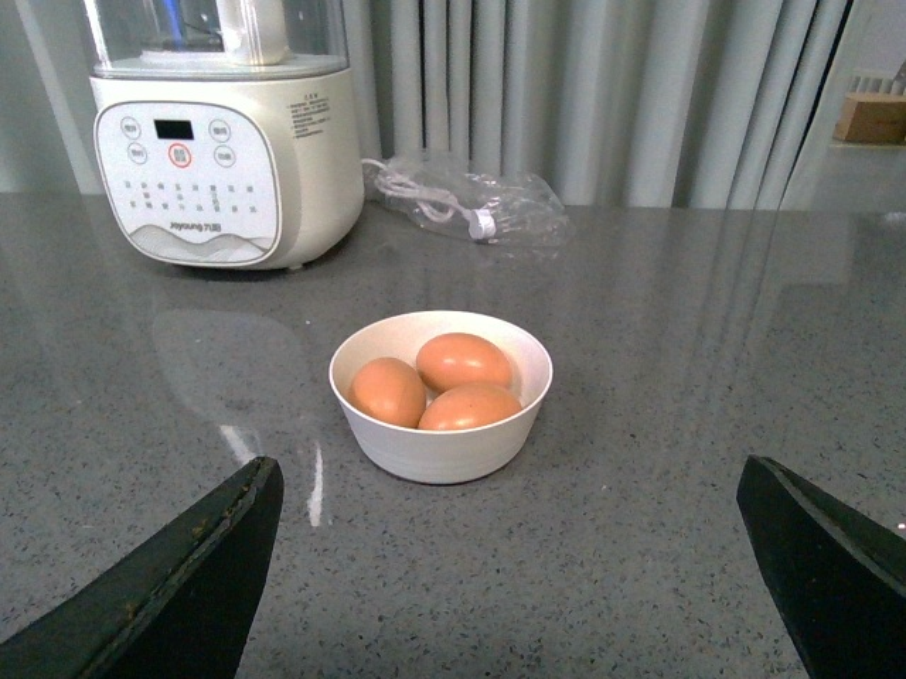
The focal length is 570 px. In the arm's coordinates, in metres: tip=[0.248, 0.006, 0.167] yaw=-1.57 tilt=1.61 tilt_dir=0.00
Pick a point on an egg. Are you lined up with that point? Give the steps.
Egg: at (476, 403)
Where the gripper would land if lowered straight down: below the picture
Error right in the picture ≈ 0.001 m
Error up in the picture ≈ 0.152 m
Picture right, in the arm's axes = (cos(yaw), sin(yaw)) = (cos(-1.57), sin(-1.57)) = (0.001, -1.000)
Picture up, in the arm's axes = (-sin(yaw), cos(yaw)) = (1.000, 0.001)
Move = error right × picture right + error up × picture up = 0.001 × (0.001, -1.000) + 0.152 × (1.000, 0.001) = (0.152, -0.001) m
Target = tip + move = (0.248, 0.006) + (0.152, -0.001) = (0.400, 0.005) m
Length of the move = √(0.152² + (-0.001)²) = 0.152 m
Lined up (within 0.02 m)? 0.152 ≥ 0.02, so no
